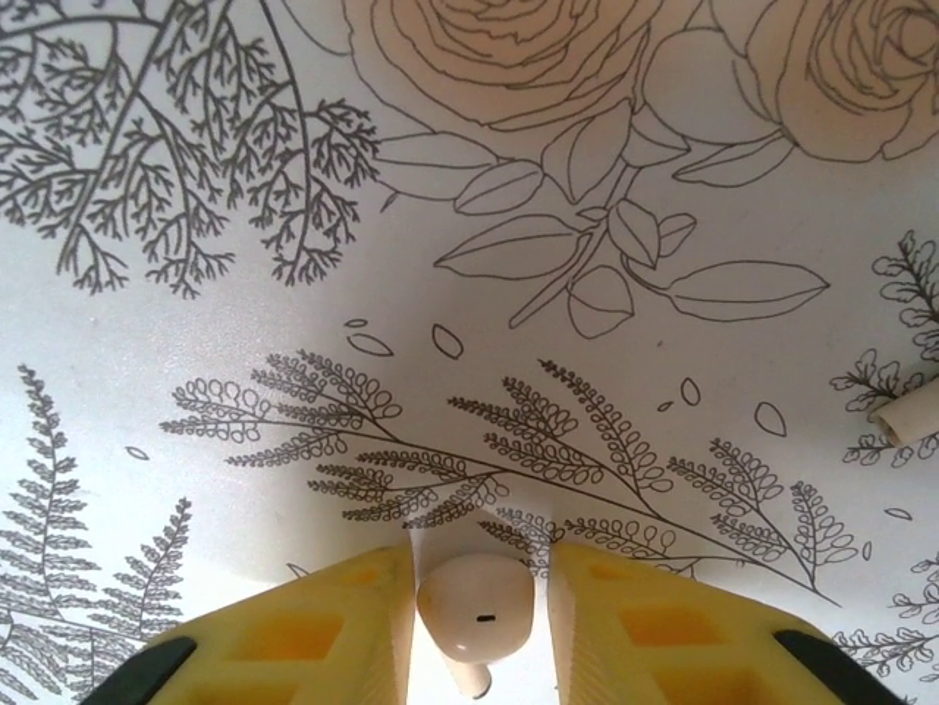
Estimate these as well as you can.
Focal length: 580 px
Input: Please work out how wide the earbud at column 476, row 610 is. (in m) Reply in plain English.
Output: Side to side, the width of the earbud at column 476, row 610 is about 0.018 m.
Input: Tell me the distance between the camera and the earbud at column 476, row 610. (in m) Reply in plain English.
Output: From the lens, the earbud at column 476, row 610 is about 0.087 m away.
